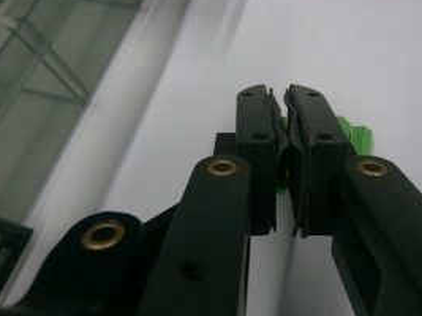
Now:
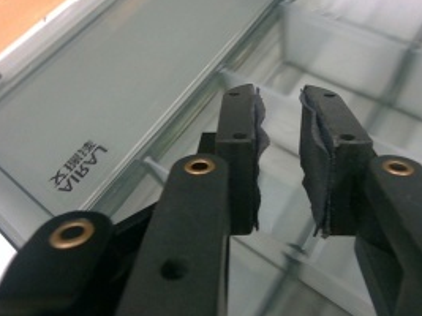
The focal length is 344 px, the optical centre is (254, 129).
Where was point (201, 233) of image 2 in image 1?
on the gripper
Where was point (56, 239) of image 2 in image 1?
on the gripper
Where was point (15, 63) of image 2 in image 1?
out of view
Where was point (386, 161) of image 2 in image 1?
on the gripper
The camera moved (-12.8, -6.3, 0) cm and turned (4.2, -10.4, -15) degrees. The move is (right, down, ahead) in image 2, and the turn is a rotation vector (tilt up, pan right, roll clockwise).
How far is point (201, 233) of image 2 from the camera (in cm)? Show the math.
Same point in image 1: it moves with the camera, so can't triangulate
Depth ≈ 5.7 cm
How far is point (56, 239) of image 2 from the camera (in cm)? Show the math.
Same point in image 1: it moves with the camera, so can't triangulate
Depth ≈ 5.9 cm
